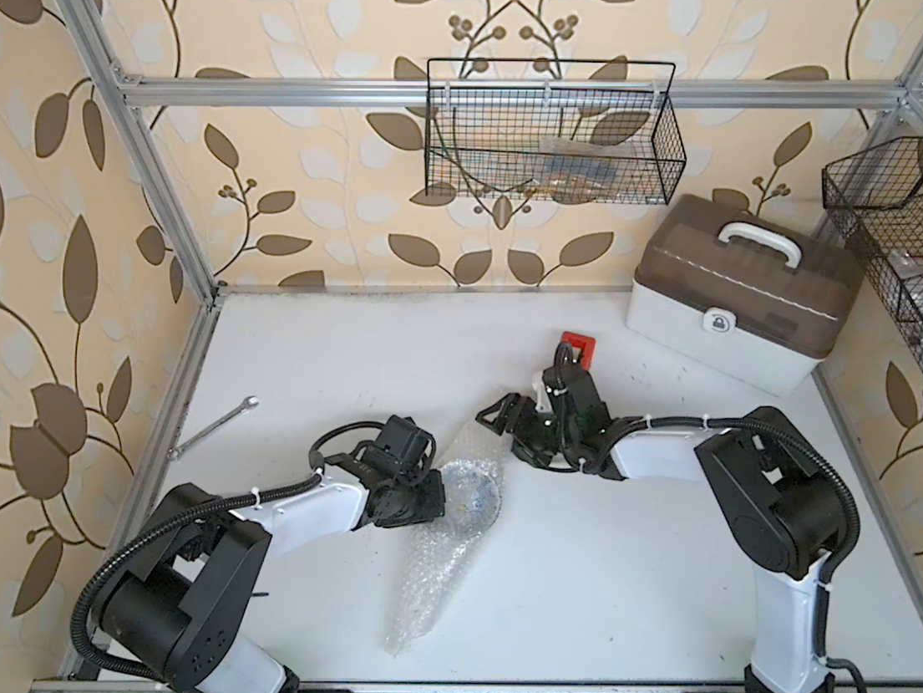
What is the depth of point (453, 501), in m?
0.890
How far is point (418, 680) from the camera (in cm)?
79.1
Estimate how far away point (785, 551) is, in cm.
51.6
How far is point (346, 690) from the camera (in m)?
0.781
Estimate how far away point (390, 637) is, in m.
0.784
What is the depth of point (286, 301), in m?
1.221
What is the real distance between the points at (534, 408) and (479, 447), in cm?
10.4
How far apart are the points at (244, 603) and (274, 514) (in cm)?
7.3
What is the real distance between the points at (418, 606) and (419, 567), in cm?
4.8
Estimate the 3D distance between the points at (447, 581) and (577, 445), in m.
0.253
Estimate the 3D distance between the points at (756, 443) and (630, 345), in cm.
54.9
